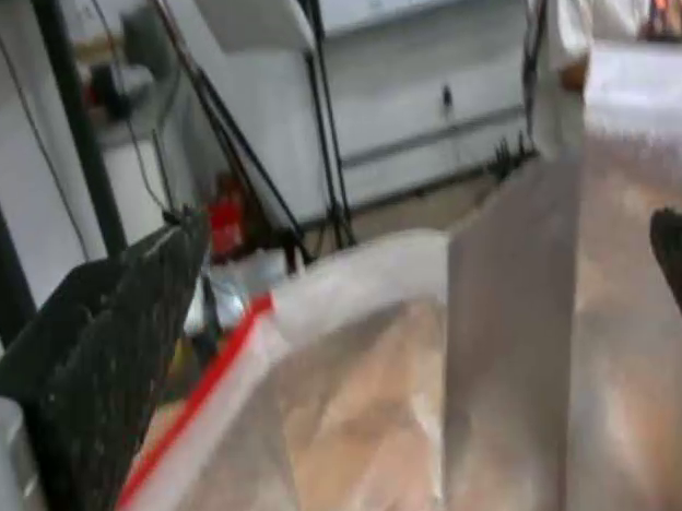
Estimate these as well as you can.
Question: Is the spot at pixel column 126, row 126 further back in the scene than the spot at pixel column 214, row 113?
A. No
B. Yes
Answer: A

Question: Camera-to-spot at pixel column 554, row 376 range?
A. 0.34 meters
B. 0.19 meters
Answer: A

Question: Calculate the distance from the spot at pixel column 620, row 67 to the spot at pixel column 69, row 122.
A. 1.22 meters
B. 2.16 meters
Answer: A

